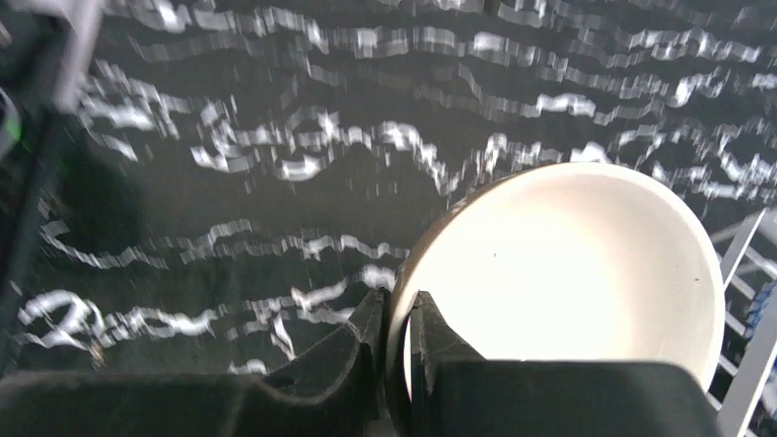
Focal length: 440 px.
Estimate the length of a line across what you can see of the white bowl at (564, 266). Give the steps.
True span ≈ 10.2 cm
Edge pixels: (399, 278), (719, 275)
Span in pixels = √((719 − 399)² + (278 − 275)²) = 320 px
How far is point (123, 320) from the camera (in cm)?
23.3
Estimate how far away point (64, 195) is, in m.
0.25
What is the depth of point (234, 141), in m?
0.28
